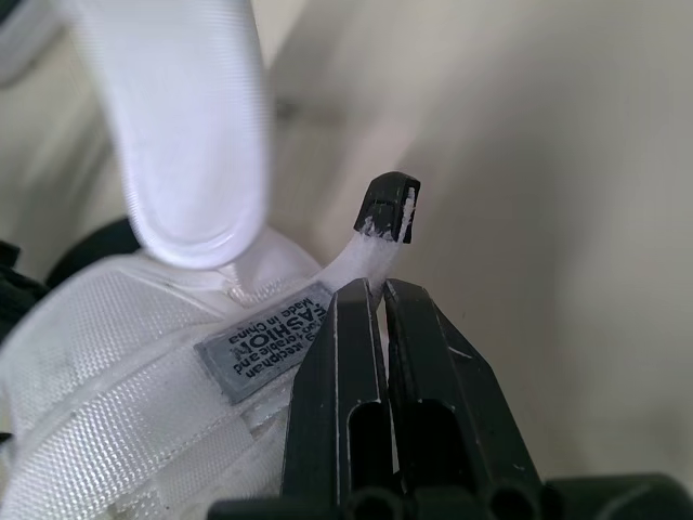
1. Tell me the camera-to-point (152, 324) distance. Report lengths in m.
About 0.102 m.
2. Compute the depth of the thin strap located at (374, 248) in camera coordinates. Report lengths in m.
About 0.101 m.
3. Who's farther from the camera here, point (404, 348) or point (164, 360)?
Point (164, 360).
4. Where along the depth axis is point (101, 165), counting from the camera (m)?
About 0.195 m.
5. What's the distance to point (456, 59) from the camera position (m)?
About 0.148 m.
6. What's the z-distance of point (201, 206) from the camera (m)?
About 0.107 m.
